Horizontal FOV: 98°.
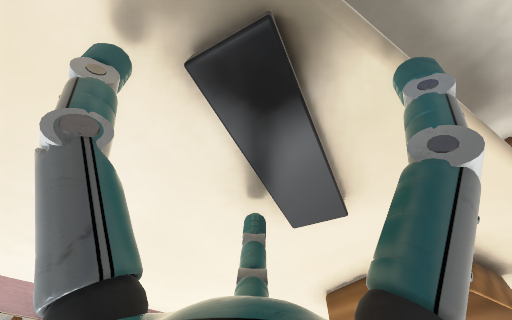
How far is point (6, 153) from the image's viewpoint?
7.26 inches

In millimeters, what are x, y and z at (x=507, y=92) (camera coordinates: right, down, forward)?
(787, -211, 703)

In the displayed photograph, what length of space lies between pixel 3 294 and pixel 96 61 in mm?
3195

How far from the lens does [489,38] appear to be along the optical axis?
0.61 meters

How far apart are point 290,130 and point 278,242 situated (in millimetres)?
159

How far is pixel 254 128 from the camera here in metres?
0.14

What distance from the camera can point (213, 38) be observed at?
0.12 meters

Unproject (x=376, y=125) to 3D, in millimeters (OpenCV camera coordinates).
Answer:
(82, -23, 153)

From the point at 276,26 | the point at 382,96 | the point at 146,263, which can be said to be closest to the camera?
the point at 276,26

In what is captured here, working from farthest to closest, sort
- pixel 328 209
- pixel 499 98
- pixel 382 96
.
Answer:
1. pixel 499 98
2. pixel 328 209
3. pixel 382 96

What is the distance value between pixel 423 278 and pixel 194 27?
0.14 meters

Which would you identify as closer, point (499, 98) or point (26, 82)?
point (26, 82)

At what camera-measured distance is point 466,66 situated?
2.167 feet

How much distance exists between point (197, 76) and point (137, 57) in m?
0.04

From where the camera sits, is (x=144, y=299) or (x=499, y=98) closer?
(x=144, y=299)

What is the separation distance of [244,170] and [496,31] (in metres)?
0.85

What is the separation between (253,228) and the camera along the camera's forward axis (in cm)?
17.0

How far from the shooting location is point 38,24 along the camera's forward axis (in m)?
0.12

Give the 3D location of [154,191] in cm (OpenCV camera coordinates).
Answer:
(-9.3, 2.9, 20.6)

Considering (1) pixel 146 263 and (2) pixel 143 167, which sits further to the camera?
(1) pixel 146 263

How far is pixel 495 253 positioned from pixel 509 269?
0.169 ft

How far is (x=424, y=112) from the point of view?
0.254 feet

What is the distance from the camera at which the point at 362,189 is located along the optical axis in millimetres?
192
